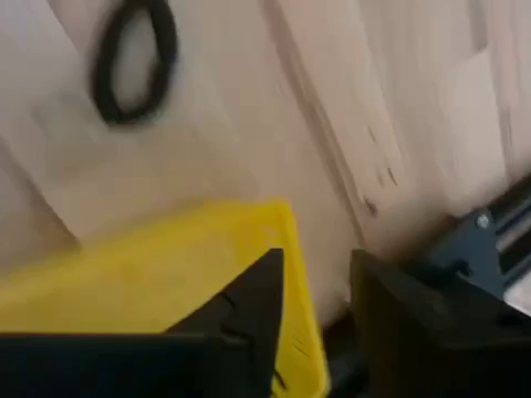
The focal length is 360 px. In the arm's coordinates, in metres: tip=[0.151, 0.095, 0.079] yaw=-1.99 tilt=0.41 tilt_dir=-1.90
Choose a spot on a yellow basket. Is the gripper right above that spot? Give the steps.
Yellow basket: at (159, 276)
Going straight down, the gripper lands at: (236, 183)
Offset right in the picture ~ -0.045 m
Offset up in the picture ~ -0.045 m
Picture right, in the arm's axes = (cos(yaw), sin(yaw)) = (cos(-1.99), sin(-1.99)) = (-0.407, -0.913)
Picture up, in the arm's axes = (-sin(yaw), cos(yaw)) = (0.913, -0.407)
Move = offset right * picture right + offset up * picture up = -0.045 * (-0.407, -0.913) + (-0.045) * (0.913, -0.407) = (-0.023, 0.059) m
New position = tip + move = (0.151, 0.095) + (-0.023, 0.059) = (0.128, 0.154) m
Distance to move = sqrt((-0.023)**2 + 0.059**2) = 0.063 m
Lined up (within 0.02 m)? 0.063 >= 0.02, so no
